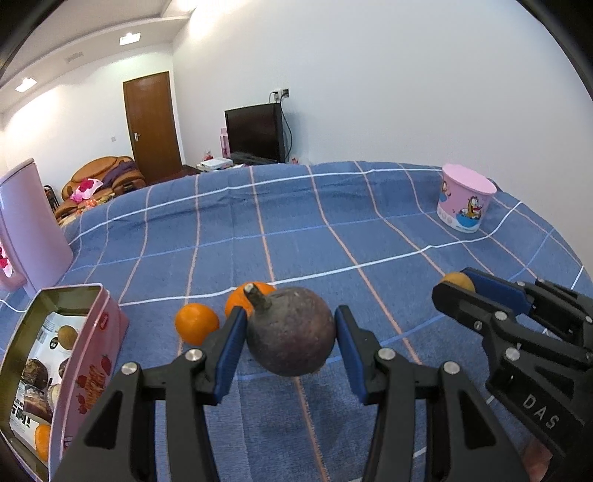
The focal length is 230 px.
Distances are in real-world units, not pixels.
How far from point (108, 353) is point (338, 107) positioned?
1.41 metres

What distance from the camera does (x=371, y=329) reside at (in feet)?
0.56

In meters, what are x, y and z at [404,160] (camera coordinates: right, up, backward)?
(0.567, 0.463, -0.957)

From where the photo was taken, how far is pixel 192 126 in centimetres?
285.8

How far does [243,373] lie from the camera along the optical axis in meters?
0.14

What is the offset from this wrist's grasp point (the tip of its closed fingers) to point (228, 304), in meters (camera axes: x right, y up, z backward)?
(-0.046, -0.003, -0.031)

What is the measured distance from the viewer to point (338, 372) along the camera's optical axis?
0.467 feet

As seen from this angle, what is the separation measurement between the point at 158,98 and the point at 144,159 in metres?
1.17

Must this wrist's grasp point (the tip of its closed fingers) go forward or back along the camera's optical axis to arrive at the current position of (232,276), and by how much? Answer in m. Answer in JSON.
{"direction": "forward", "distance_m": 0.099}

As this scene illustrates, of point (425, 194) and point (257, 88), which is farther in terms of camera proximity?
point (257, 88)

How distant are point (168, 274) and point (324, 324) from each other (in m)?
0.21

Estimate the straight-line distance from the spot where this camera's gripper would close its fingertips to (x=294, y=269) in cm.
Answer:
10.7

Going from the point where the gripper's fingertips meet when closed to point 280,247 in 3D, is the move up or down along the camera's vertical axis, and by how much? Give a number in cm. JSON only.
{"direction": "up", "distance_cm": 4.2}

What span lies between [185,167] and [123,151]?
4.214ft

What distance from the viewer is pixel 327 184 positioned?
332 millimetres

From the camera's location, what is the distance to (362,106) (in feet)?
3.22

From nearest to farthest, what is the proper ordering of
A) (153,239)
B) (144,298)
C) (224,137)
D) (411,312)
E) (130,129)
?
1. (411,312)
2. (144,298)
3. (153,239)
4. (224,137)
5. (130,129)

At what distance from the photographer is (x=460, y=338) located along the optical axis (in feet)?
0.47

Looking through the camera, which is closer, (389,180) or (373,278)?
(373,278)

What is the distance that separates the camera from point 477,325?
0.252 ft

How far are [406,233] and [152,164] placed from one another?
4.36 meters

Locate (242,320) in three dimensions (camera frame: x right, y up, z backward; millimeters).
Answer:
(-23, -33, -107)

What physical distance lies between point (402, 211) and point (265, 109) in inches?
56.17

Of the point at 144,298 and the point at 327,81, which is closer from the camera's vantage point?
the point at 144,298

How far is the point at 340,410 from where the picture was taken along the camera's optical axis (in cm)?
11.9

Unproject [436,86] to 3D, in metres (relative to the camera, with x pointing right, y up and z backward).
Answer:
(0.633, 0.723, -0.626)

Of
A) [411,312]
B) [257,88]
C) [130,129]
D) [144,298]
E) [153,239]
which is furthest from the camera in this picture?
[130,129]
